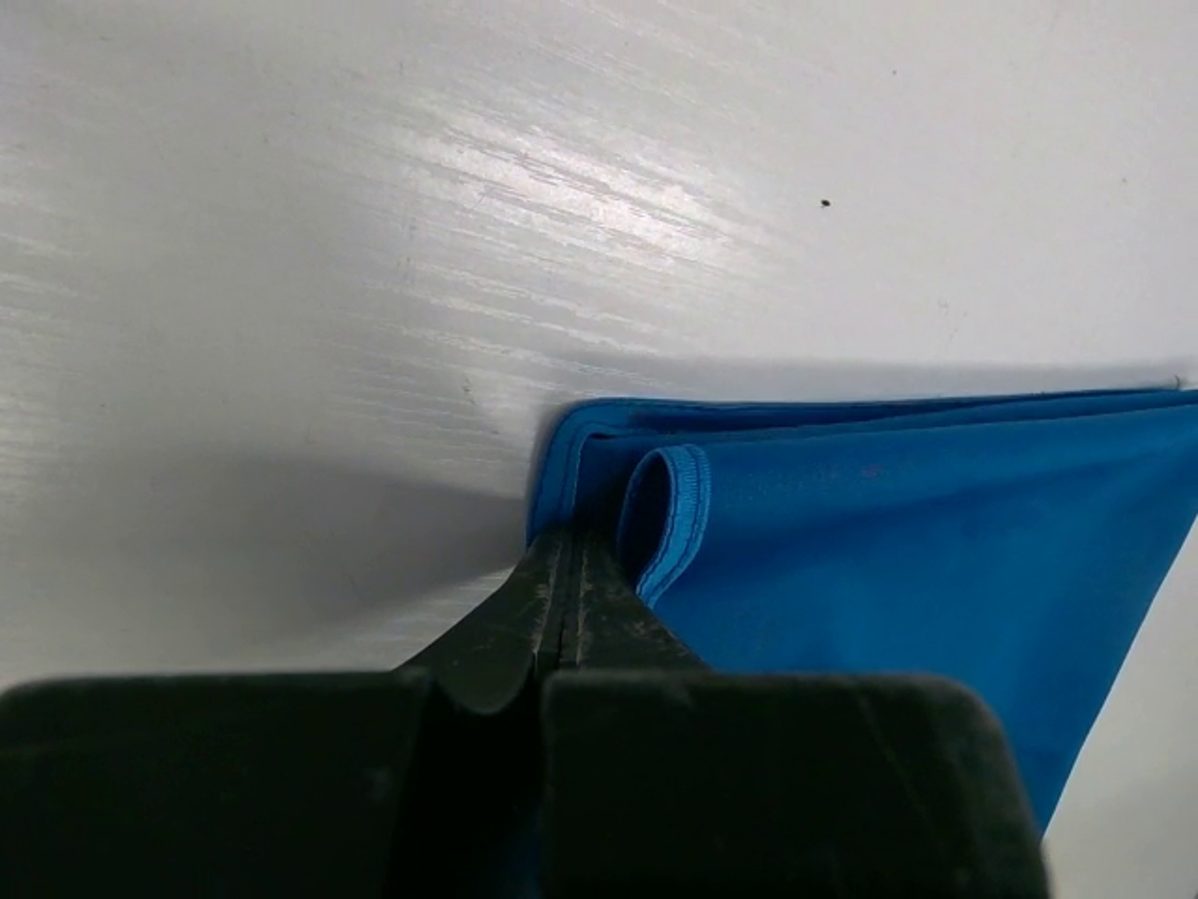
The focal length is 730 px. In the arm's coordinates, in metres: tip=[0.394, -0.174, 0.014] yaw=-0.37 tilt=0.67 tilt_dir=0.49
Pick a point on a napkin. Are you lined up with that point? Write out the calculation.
Napkin: at (899, 545)
Spot straight below the gripper: (570, 534)
Gap right in the image ≈ 0.094 m
Gap up in the image ≈ -0.025 m
Image right, in the arm's axes = (cos(yaw), sin(yaw)) = (cos(-0.37), sin(-0.37)) = (0.932, -0.362)
Image up, in the arm's axes = (-sin(yaw), cos(yaw)) = (0.362, 0.932)
Move = gap right × image right + gap up × image up = 0.094 × (0.932, -0.362) + (-0.025) × (0.362, 0.932) = (0.079, -0.057) m
New position = tip + move = (0.394, -0.174) + (0.079, -0.057) = (0.473, -0.231) m
Distance to move = √(0.079² + (-0.057)²) = 0.097 m
Lined up (within 0.02 m)? 0.097 ≥ 0.02, so no
